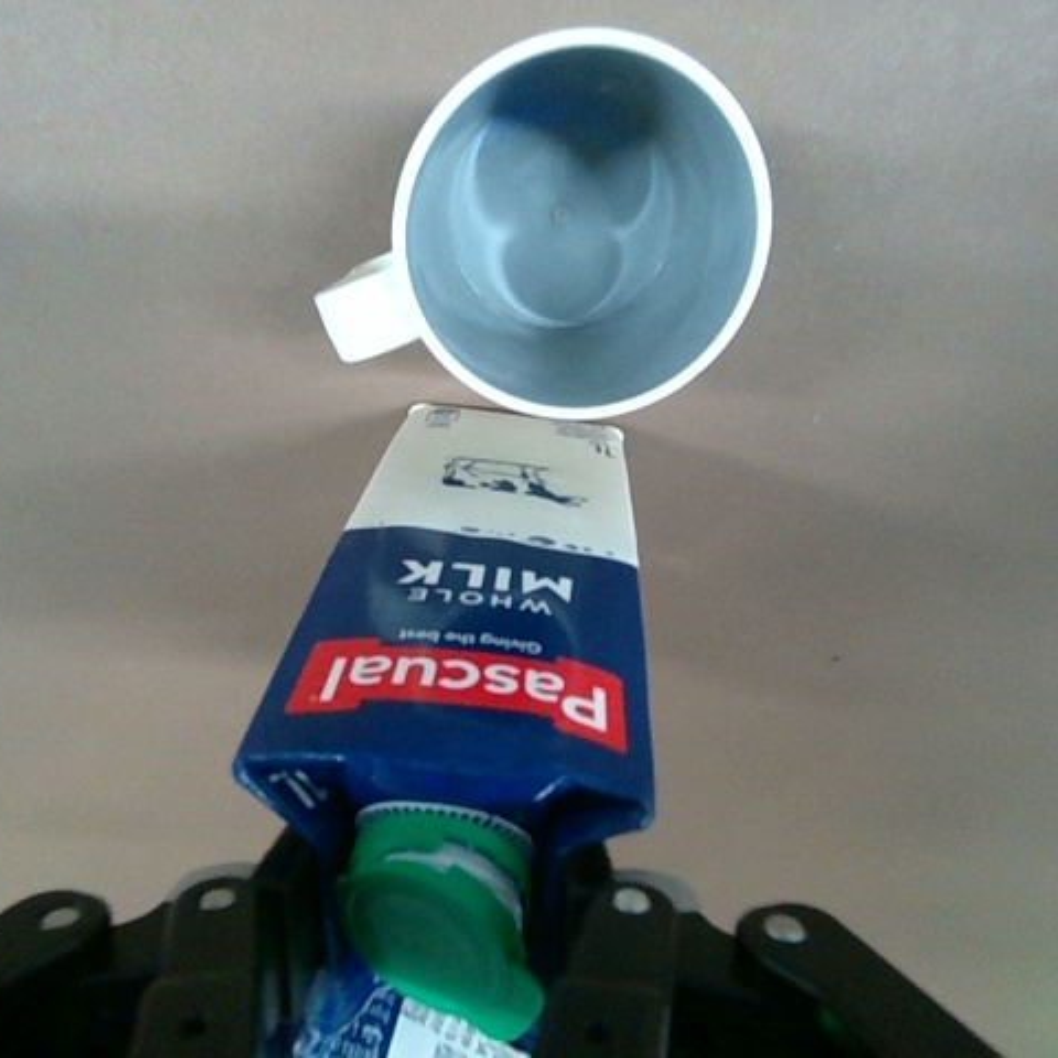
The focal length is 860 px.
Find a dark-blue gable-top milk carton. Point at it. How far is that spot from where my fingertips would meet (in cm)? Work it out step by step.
Where the fingertips would meet: at (449, 861), depth ≈ 16.4 cm
Dark-blue gable-top milk carton: at (448, 732), depth ≈ 13.5 cm
Forward = object depth − fingertip depth = 13.5 − 16.4 = -2.9 cm
Right of the fingertips ≈ 0.2 cm
Down from the fingertips ≈ -3.2 cm
Straight-line distance = √(forward² + right² + down²) = √((-2.9)² + 0.2² + (-3.2)²) = 4.3 cm
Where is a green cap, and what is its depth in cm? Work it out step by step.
Pixel: (435, 882)
Edges: (428, 806), (446, 1012)
Size in the image = √((446 − 428)² + (1012 − 806)²) = 207 px
True size ≈ 3.3 cm
Depth = focal length × true size ÷ size in the image = 860 × 3.3 ÷ 207 = 13.7 cm
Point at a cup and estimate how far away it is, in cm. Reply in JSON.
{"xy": [576, 263], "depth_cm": 26.6}
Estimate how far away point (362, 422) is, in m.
0.302
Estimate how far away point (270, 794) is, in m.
0.133
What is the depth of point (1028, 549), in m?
0.314
